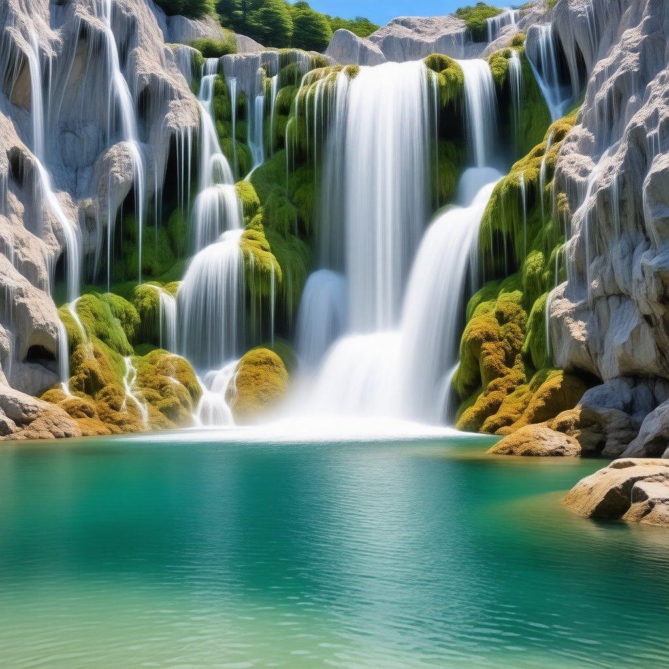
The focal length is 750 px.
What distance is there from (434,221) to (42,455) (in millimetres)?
20498

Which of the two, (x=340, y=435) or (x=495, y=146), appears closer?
(x=340, y=435)

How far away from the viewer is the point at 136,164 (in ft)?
114

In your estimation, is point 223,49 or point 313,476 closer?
point 313,476

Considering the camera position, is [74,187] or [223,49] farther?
[223,49]

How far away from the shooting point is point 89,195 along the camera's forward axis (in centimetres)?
3369

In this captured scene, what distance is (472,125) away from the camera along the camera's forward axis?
36000 mm

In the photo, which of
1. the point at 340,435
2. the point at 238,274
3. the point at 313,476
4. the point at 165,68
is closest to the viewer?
the point at 313,476

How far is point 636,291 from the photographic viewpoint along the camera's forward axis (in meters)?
18.0

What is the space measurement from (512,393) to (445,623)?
18.3 metres

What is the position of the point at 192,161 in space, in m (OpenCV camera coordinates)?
(-7.07, -8.60, 37.12)

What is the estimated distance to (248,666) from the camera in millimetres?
4512

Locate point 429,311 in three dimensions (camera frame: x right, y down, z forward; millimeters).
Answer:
(3690, -875, 28953)

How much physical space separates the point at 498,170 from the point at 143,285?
17378 millimetres

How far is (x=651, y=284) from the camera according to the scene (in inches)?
677

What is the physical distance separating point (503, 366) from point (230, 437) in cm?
881

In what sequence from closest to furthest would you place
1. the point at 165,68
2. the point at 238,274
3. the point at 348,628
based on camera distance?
1. the point at 348,628
2. the point at 238,274
3. the point at 165,68

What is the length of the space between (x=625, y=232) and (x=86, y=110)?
2600 cm

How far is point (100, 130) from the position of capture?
116ft

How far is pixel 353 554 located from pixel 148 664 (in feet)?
10.1

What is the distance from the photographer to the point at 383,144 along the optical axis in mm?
35938

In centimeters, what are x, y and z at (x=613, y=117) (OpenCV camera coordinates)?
(838, -650, 2238)

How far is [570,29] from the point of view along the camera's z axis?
32.5 m
